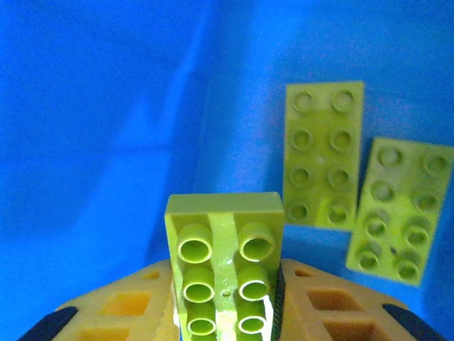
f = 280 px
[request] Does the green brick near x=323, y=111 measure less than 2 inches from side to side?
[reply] yes
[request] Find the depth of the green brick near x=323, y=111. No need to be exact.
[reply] approx. 5 inches
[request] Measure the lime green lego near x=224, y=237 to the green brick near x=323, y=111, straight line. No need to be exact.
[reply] approx. 3 inches
